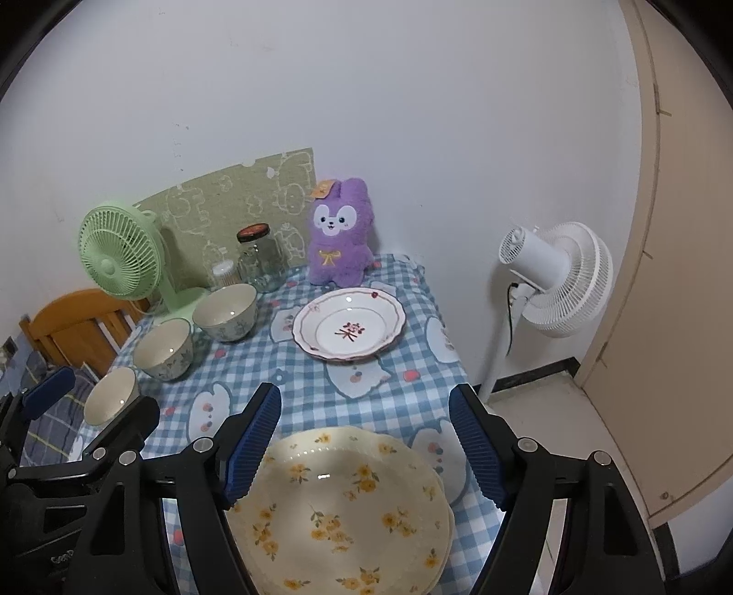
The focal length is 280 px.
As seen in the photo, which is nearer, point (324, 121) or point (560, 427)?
point (324, 121)

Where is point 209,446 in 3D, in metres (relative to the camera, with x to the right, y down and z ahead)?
(-0.047, 0.040, 0.070)

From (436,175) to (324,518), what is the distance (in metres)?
0.66

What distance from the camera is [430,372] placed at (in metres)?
0.38

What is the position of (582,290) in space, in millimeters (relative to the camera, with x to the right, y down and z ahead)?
(455, -51, 456)

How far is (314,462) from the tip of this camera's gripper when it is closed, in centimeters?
17.6

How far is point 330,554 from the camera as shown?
18.7 cm

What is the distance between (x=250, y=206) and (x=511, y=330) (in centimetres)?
70.3

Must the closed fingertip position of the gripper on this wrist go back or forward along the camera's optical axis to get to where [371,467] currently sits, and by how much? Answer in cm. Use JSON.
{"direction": "forward", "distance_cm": 11.8}

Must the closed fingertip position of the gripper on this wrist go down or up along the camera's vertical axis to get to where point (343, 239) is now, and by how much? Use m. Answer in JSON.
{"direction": "up", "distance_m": 0.182}

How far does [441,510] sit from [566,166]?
86.5 centimetres

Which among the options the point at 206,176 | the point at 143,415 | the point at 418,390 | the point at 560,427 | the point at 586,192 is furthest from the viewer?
the point at 560,427

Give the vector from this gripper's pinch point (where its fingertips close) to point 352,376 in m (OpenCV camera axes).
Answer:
(-0.016, 0.050, 0.258)

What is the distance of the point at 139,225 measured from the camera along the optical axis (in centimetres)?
35.6

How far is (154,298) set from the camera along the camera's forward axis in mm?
654

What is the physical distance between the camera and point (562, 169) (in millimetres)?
572

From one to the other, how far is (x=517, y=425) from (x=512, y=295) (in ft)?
2.34

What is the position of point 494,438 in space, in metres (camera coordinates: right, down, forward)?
(0.041, 0.039, 0.076)

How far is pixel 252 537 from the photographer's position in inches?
7.25

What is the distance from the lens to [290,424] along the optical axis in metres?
0.33

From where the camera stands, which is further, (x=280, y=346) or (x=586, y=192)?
(x=586, y=192)

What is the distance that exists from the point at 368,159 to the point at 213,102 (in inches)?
14.70

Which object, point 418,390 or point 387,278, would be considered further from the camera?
point 387,278

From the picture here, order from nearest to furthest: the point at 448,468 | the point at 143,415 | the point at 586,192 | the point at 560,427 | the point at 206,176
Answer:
the point at 143,415
the point at 448,468
the point at 206,176
the point at 586,192
the point at 560,427

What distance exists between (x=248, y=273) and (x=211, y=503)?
1.841ft

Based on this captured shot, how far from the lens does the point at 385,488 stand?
232 millimetres

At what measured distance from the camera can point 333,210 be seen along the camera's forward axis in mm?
527
